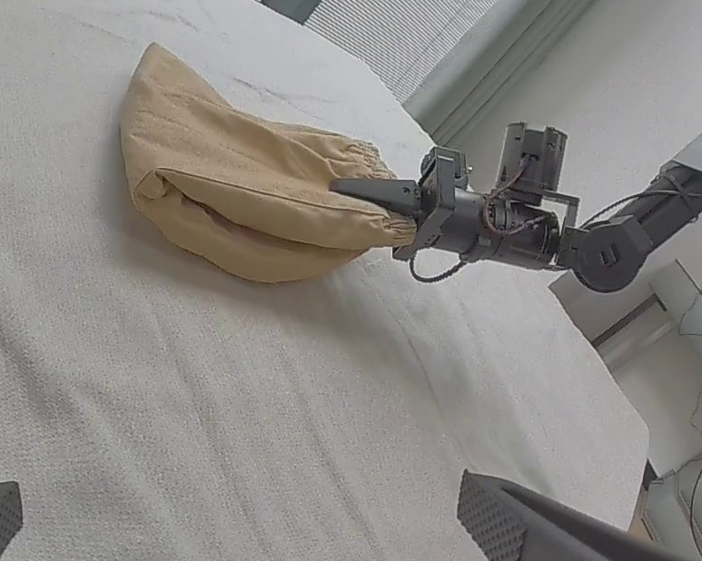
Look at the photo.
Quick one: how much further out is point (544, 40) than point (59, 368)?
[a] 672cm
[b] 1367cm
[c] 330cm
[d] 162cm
d
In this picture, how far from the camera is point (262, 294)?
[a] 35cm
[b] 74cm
a
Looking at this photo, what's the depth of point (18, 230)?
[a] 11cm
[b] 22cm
b
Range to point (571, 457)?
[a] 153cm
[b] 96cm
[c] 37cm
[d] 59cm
d
